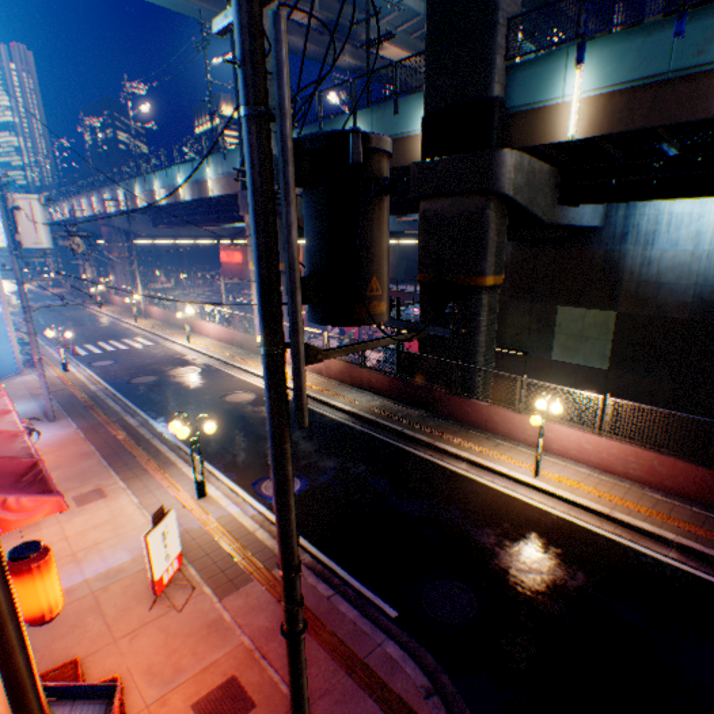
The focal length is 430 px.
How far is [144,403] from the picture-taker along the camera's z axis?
62.0 ft

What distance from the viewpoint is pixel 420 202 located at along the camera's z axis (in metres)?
17.2

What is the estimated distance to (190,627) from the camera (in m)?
7.49

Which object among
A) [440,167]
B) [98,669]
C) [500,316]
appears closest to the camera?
[98,669]

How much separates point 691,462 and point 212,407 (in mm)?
16332

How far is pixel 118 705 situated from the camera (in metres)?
5.50

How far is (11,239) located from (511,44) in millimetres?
17503

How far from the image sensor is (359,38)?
38.4 metres

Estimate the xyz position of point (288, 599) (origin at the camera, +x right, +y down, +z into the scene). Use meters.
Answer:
(-0.69, 2.49, 4.42)

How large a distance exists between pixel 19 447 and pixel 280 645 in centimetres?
506

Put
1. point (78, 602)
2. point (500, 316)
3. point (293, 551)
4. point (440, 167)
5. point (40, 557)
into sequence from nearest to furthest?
point (293, 551) → point (40, 557) → point (78, 602) → point (440, 167) → point (500, 316)

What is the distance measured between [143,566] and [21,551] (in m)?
4.33

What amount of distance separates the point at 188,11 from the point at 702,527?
4440cm

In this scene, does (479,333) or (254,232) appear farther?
(479,333)

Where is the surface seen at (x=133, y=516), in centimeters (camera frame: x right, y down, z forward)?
(-535, 386, 1071)

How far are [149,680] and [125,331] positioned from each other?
105 feet

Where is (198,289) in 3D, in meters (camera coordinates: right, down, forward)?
(-19.46, -8.23, 55.64)

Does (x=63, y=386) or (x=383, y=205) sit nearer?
(x=383, y=205)

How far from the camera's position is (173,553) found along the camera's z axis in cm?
799

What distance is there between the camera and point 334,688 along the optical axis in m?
6.29

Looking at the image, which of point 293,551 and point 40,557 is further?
point 40,557

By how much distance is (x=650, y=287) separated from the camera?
1965 centimetres

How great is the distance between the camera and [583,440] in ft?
40.0
